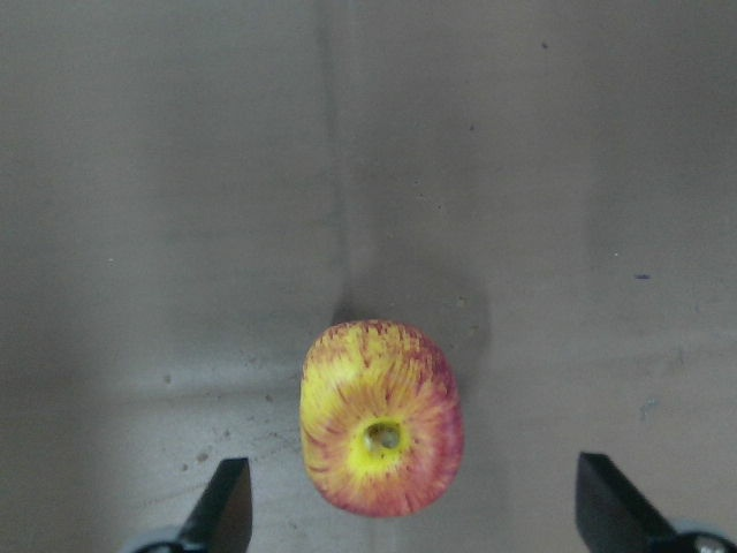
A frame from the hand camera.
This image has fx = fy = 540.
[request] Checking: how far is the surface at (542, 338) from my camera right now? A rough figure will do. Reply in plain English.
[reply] That's 9 inches.
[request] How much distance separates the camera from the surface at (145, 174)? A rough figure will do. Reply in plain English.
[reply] That's 9 inches.
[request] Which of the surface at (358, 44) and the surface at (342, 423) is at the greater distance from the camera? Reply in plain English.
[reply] That would be the surface at (358, 44).
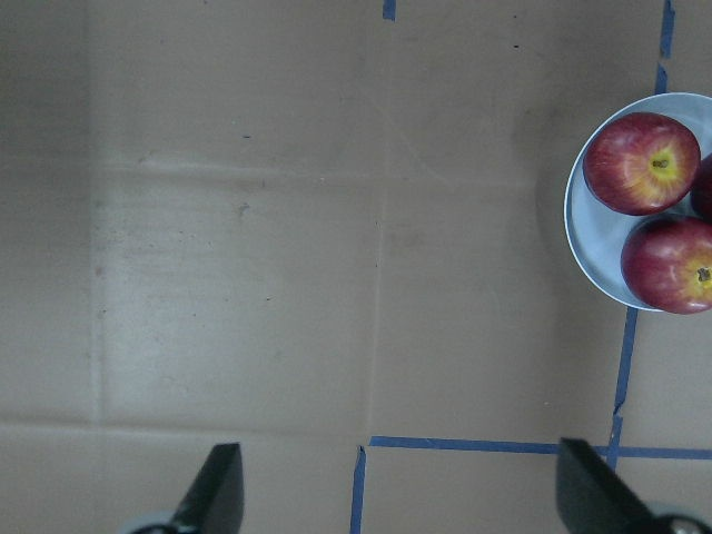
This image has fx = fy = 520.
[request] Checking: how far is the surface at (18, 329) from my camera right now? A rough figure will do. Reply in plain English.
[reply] That's 18 inches.
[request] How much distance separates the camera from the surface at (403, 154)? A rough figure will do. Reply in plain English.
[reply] That's 17 inches.
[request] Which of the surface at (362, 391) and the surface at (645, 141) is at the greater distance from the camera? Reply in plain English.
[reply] That would be the surface at (362, 391).
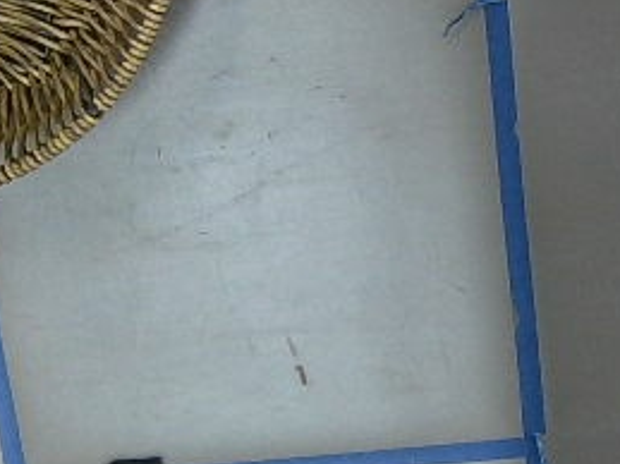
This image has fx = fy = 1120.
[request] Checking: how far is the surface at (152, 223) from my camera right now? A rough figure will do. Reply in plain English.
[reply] That's 19 inches.
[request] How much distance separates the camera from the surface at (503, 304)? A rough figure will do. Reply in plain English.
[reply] That's 19 inches.
